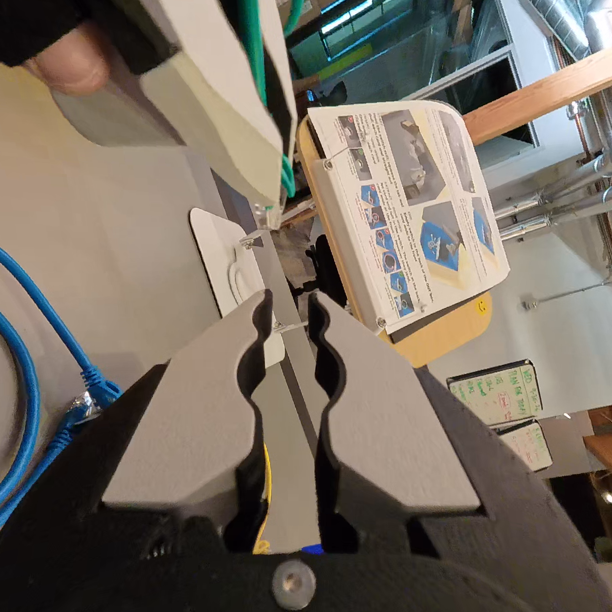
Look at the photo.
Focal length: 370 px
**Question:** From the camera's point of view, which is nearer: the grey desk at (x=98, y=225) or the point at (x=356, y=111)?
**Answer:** grey desk at (x=98, y=225)

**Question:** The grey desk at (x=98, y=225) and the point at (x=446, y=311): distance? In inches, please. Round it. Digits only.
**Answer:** 17

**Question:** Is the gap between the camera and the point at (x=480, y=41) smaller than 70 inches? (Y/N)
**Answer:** N

